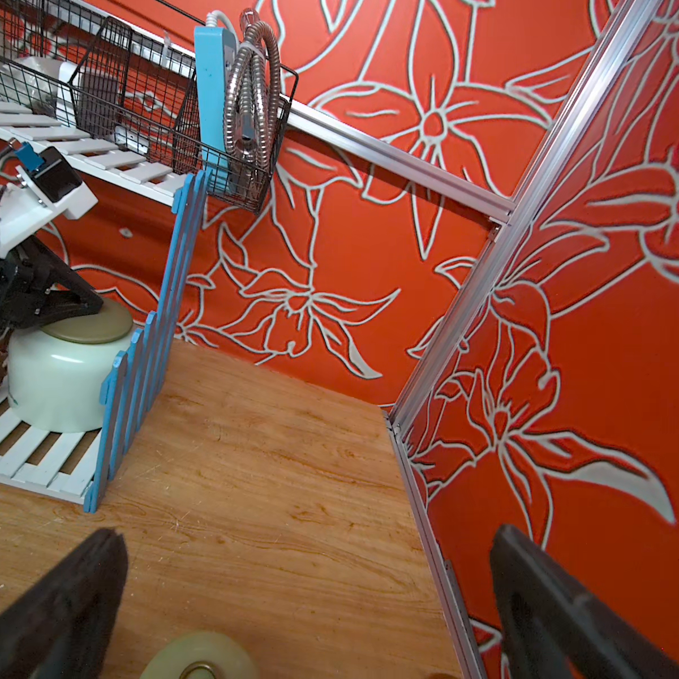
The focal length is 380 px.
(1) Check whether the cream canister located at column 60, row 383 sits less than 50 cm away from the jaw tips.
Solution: Yes
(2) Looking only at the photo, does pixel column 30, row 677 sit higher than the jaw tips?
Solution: No
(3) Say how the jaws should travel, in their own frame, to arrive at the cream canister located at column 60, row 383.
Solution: 24.9 cm left, then 12.8 cm down, then 25.7 cm forward
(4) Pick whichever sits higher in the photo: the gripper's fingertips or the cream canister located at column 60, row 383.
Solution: The cream canister located at column 60, row 383
